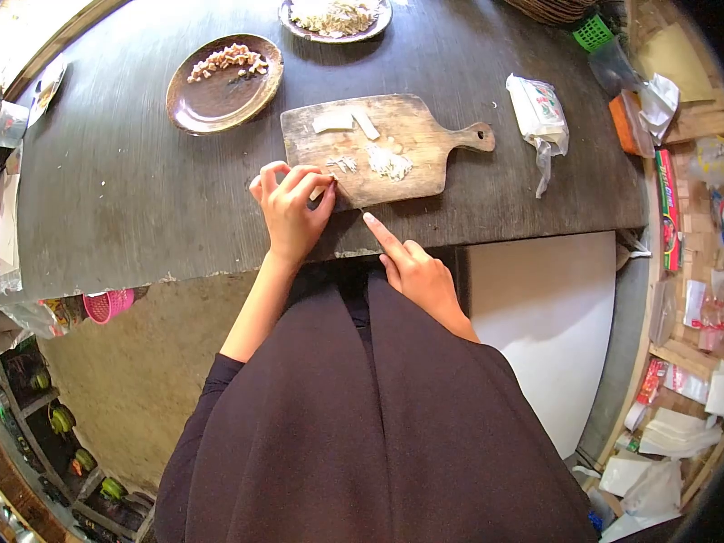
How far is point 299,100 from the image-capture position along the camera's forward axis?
0.350 meters

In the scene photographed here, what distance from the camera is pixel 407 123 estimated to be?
1.172ft

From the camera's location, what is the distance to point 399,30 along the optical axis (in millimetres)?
347

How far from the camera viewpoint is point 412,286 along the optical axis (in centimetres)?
30.6

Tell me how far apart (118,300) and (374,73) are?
1.556 meters

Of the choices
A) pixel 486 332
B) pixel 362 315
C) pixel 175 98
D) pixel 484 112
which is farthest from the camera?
pixel 486 332

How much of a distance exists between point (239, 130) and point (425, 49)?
1.114 ft

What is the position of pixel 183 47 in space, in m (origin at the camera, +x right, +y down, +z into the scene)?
(-0.314, -0.413, 0.307)

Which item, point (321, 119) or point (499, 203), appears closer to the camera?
point (321, 119)

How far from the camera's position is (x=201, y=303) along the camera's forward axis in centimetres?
133.7

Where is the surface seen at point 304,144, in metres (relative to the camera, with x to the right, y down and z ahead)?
(-0.076, -0.172, 0.347)

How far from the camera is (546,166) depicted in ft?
1.254

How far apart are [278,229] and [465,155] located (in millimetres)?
298

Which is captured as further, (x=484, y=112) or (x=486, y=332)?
(x=486, y=332)

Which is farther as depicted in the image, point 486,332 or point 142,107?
point 486,332

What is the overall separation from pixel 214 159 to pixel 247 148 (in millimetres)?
54

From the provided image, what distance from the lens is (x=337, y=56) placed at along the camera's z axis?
0.344 metres

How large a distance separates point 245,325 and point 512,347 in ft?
1.719

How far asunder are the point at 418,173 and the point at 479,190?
0.108m

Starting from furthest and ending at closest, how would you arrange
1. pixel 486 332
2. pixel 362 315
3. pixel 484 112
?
pixel 486 332
pixel 484 112
pixel 362 315

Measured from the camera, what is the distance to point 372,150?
0.359m

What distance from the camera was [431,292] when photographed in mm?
304

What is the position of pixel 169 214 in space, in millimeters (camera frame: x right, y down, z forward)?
(-295, -89, 351)
